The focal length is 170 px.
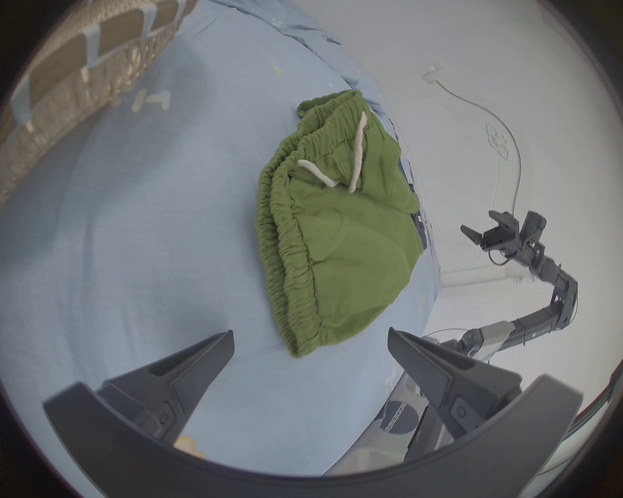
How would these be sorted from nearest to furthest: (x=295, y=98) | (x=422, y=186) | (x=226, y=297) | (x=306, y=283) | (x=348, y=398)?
(x=226, y=297), (x=306, y=283), (x=348, y=398), (x=295, y=98), (x=422, y=186)

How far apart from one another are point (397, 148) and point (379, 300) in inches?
6.93

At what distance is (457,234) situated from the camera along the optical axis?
699 mm

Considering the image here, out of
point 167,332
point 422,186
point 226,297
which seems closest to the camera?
point 167,332

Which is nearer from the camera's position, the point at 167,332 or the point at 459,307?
the point at 167,332

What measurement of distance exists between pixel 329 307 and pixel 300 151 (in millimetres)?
128

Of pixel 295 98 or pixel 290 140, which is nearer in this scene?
pixel 290 140

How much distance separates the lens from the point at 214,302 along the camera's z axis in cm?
9.4

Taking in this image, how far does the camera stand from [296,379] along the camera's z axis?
0.118 metres

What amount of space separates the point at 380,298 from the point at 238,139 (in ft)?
0.731

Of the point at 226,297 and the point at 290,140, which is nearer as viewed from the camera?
the point at 226,297

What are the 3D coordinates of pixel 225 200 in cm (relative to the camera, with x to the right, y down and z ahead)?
(-6.1, -3.5, 11.1)

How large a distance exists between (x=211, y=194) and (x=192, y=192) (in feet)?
0.042

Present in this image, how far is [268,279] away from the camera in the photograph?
115 millimetres

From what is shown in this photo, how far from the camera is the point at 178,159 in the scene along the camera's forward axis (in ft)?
0.289

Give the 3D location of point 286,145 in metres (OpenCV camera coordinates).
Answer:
(-0.020, -0.085, 0.123)

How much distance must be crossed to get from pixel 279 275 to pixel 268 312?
0.030 meters

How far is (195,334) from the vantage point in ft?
0.264

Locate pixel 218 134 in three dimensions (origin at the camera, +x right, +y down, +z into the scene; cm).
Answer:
(-7.7, -9.6, 11.2)

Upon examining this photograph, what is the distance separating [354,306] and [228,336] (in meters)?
0.116

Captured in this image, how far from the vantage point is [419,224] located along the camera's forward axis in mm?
551

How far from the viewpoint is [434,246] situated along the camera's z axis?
0.785 metres

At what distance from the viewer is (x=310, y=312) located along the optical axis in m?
0.121
